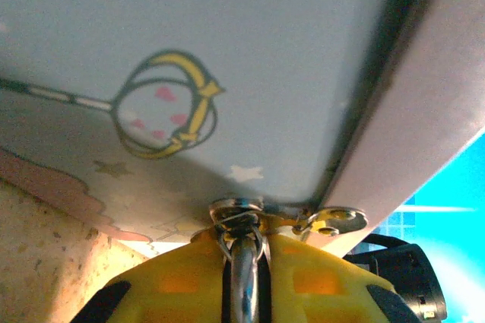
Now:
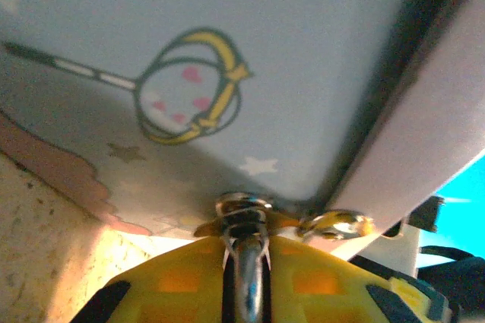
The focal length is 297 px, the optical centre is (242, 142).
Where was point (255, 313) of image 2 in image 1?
moved
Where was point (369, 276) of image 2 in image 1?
on the gripper
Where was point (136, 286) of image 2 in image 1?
on the gripper
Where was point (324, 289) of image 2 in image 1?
on the gripper
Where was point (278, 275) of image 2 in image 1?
on the gripper
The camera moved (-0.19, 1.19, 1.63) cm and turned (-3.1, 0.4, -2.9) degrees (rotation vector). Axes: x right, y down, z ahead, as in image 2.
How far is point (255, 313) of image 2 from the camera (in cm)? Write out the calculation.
Same point in image 1: it moved, so can't triangulate
Estimated depth ≈ 6.0 cm
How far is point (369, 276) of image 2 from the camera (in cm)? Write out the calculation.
Same point in image 1: it moves with the camera, so can't triangulate
Estimated depth ≈ 6.7 cm
